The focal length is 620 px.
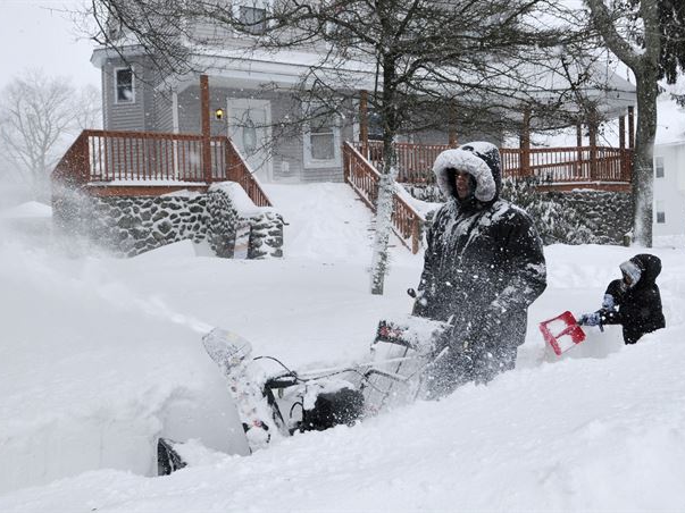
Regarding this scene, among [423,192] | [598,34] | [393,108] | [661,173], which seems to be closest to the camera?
[598,34]

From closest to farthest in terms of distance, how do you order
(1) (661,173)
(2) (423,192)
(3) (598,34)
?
1. (3) (598,34)
2. (2) (423,192)
3. (1) (661,173)

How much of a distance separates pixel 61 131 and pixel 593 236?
158 ft

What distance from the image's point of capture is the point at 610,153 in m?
18.3

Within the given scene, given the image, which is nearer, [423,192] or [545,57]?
[545,57]

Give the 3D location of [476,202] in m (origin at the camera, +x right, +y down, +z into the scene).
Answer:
(0.83, -0.33, 3.81)

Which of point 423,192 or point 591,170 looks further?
point 591,170

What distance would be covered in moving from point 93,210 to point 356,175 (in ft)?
19.2

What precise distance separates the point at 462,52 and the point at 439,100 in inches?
32.8

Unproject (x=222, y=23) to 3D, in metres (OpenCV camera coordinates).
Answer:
(-1.28, -2.49, 6.55)

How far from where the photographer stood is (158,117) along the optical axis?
60.7 ft

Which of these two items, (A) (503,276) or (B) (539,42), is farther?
(B) (539,42)

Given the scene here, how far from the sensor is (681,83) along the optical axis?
24428mm

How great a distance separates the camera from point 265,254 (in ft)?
34.5

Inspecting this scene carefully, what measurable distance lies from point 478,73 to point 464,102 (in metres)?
0.54

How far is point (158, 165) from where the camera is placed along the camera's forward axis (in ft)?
46.5

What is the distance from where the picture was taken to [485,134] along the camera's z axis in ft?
23.6

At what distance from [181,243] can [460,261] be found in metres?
9.46

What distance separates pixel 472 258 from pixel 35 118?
5733 cm

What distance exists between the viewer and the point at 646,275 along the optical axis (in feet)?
17.0

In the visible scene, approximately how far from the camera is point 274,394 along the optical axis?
13.3 feet

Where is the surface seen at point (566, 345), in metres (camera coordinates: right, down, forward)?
(1.85, 0.74, 5.11)

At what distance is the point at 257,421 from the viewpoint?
3.40m
